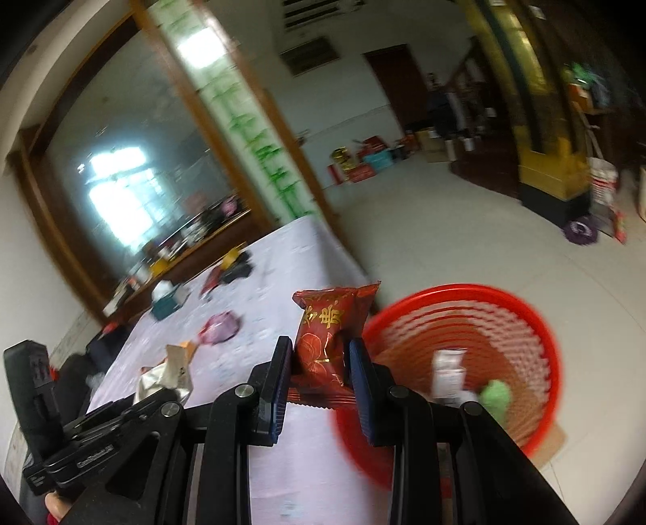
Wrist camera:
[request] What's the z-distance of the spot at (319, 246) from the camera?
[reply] The depth is 0.583 m.
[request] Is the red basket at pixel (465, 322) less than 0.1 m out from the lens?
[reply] No
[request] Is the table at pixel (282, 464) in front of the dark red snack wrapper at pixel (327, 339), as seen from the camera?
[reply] No
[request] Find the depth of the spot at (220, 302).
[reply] It's 0.595 m away.
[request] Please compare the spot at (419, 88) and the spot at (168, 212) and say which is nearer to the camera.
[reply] The spot at (168, 212) is in front.
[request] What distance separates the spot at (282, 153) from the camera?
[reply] I'd estimate 1.012 m.
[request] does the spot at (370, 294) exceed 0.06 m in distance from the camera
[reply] Yes
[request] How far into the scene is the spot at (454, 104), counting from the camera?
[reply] It's about 1.925 m away.
